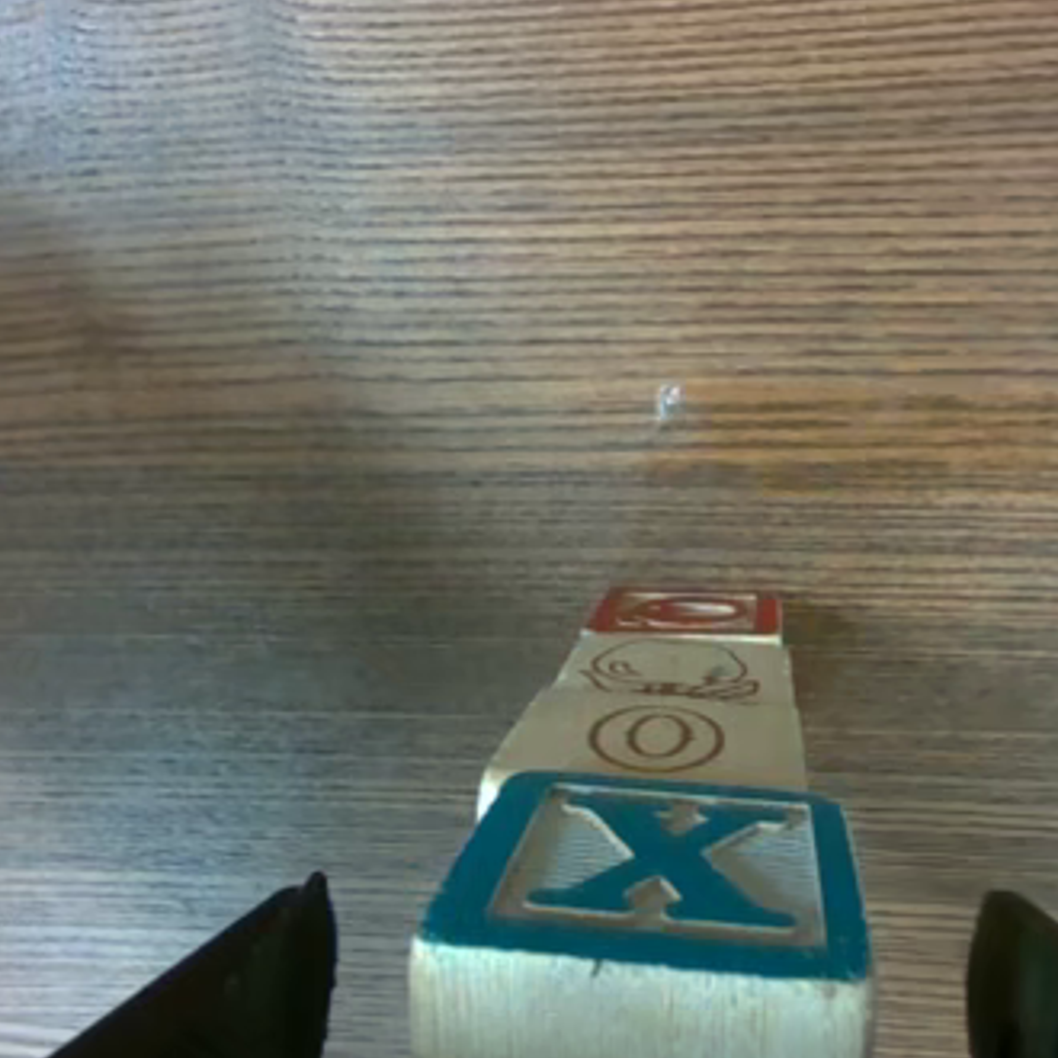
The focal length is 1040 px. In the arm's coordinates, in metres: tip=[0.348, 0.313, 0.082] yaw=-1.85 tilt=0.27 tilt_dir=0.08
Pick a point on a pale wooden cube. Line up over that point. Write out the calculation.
Pale wooden cube: at (642, 966)
Going straight down, the gripper lands at: (702, 666)
Offset right in the picture ≈ 0.003 m
Offset up in the picture ≈ 0.014 m, after correcting for the viewing angle (in raw pixels, the point is below the landing spot)
Picture right, in the arm's axes = (cos(yaw), sin(yaw)) = (cos(-1.85), sin(-1.85)) = (-0.276, -0.961)
Picture up, in the arm's axes = (-sin(yaw), cos(yaw)) = (0.961, -0.276)
Move = offset right × picture right + offset up × picture up = 0.003 × (-0.276, -0.961) + 0.014 × (0.961, -0.276) = (0.013, -0.007) m
New position = tip + move = (0.348, 0.313) + (0.013, -0.007) = (0.361, 0.306) m
Length of the move = √(0.013² + (-0.007)²) = 0.015 m
Lined up before the move (within 0.02 m)? 0.015 < 0.02, so yes
